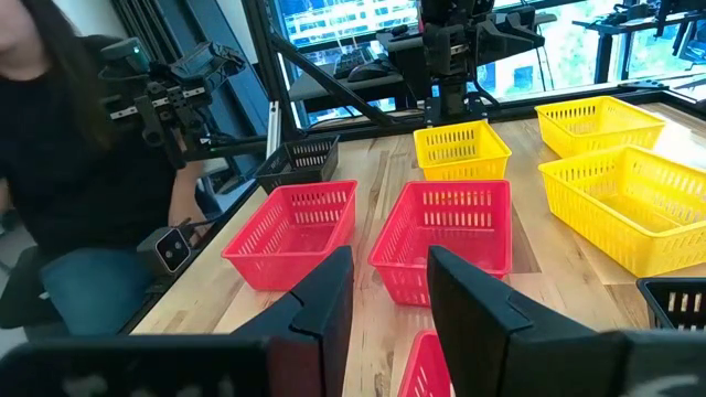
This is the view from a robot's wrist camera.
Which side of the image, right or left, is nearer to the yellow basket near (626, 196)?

Right.

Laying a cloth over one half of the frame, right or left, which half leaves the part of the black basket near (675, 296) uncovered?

Left.

